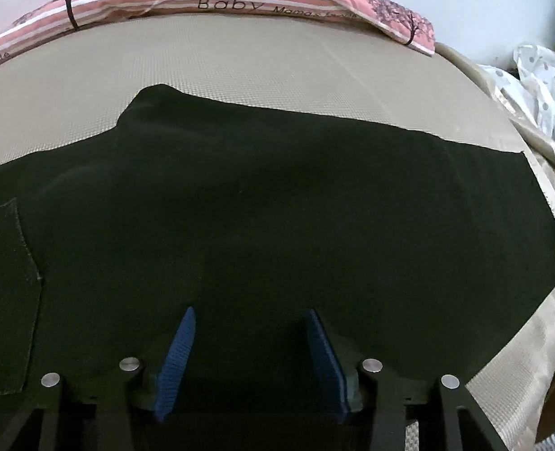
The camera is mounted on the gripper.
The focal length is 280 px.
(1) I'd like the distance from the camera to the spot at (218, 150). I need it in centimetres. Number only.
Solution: 15.2
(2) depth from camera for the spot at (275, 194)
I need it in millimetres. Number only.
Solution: 148
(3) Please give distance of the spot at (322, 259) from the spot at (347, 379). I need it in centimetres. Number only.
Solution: 7.3
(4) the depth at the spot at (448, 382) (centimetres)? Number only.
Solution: 6.3
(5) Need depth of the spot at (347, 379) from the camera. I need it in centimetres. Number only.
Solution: 7.0
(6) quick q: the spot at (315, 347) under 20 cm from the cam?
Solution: Yep
